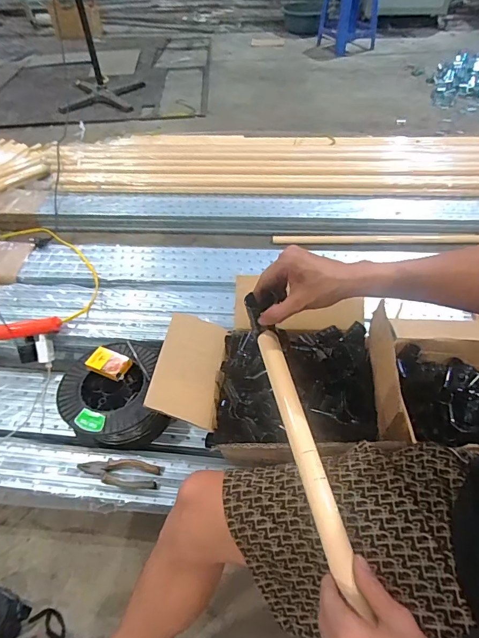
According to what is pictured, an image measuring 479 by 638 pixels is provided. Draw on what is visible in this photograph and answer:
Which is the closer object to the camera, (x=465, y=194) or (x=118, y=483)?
(x=118, y=483)

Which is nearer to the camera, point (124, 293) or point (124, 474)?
point (124, 474)

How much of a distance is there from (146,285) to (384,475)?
0.977 m

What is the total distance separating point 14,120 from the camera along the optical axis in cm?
232.1

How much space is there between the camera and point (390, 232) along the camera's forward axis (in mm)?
1462

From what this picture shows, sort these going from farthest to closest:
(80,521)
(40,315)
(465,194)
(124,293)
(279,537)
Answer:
1. (465,194)
2. (124,293)
3. (40,315)
4. (80,521)
5. (279,537)

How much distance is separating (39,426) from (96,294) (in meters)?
0.445

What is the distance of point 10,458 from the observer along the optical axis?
2.775 feet

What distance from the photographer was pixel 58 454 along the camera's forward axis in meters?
0.855

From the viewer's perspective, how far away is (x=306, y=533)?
44.8cm

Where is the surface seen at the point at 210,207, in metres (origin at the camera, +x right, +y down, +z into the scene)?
(-0.106, -0.412, 1.550)

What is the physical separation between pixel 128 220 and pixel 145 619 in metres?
1.285

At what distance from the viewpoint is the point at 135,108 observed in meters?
2.287

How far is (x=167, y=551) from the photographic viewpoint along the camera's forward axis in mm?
534

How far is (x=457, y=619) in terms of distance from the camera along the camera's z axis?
0.360 metres

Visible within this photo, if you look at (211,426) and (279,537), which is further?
(211,426)

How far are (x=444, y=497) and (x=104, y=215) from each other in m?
1.442

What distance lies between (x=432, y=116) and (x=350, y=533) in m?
2.304

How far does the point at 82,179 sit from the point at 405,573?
165.5 cm

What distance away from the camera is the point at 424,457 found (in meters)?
0.468

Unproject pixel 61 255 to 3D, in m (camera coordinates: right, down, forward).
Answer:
(-0.595, -0.208, 1.388)

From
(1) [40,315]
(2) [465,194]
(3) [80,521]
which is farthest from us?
(2) [465,194]

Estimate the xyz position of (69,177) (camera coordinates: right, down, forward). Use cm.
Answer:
(-66.5, -55.2, 163.4)
